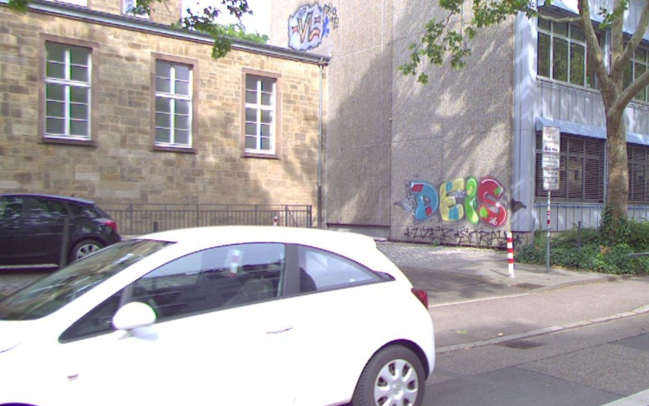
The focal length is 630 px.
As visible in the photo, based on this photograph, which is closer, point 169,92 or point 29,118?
point 29,118

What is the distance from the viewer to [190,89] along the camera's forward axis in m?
24.6

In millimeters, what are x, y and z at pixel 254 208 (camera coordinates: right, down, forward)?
(-2753, 200, 25975)

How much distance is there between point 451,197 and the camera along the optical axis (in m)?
21.5

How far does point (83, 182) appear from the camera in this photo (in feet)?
73.2

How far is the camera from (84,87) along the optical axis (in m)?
22.5

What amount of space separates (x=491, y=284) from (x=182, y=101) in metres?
16.0

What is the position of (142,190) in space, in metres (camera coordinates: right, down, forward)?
(-6.39, -0.41, 23.44)

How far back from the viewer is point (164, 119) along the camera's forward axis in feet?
79.6

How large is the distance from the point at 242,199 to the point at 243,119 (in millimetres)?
3032

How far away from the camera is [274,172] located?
2644 cm

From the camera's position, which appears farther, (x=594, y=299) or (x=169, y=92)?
(x=169, y=92)

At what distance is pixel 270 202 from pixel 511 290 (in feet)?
52.3

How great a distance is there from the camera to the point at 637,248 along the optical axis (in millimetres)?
15180

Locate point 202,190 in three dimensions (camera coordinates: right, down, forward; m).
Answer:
(-4.56, -0.44, 24.69)

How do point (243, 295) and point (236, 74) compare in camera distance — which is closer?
point (243, 295)

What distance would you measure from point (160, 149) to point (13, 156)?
4.64 meters

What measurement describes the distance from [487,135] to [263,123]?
1002cm

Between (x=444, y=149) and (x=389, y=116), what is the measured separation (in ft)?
11.2

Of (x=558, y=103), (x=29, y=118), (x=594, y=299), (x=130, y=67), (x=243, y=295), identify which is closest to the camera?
(x=243, y=295)

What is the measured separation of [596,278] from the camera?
42.1 feet

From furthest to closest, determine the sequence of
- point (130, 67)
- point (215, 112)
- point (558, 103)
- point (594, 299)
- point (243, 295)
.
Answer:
1. point (215, 112)
2. point (130, 67)
3. point (558, 103)
4. point (594, 299)
5. point (243, 295)

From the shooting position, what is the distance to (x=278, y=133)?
26.5 metres
